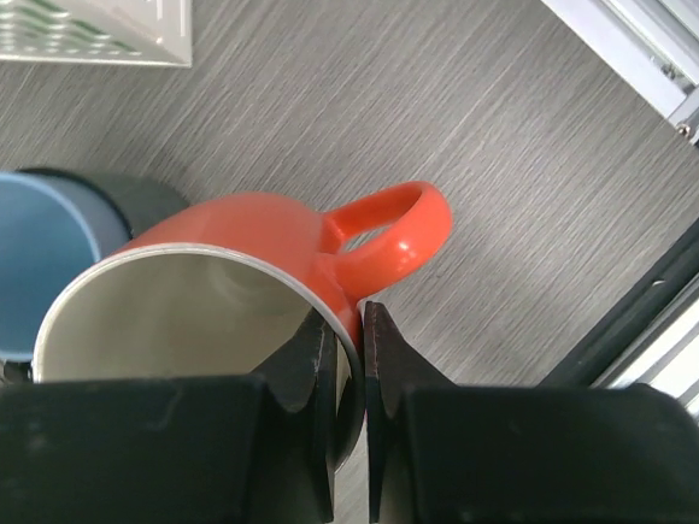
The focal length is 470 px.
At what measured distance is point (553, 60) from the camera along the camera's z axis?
0.906ft

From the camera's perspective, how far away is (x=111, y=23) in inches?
8.29

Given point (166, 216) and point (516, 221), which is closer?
point (166, 216)

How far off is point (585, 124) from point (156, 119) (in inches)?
10.38

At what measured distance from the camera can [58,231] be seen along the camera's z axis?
0.860 ft

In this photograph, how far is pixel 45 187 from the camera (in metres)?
0.19

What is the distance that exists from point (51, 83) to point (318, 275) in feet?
0.89

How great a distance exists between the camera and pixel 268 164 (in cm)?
29.4

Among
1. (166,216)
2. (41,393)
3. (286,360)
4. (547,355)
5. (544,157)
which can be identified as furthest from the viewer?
(547,355)

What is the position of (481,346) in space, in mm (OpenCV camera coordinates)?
(86, 55, 307)

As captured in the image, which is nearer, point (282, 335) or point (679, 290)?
point (282, 335)

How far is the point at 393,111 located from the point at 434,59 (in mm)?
39

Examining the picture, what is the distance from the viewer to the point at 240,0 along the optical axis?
0.28 metres

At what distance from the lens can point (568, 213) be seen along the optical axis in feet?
0.95

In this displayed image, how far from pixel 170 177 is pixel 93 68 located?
0.262ft

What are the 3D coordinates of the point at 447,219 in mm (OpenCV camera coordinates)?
(28, -12, 136)

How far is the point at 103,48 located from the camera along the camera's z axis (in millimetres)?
259

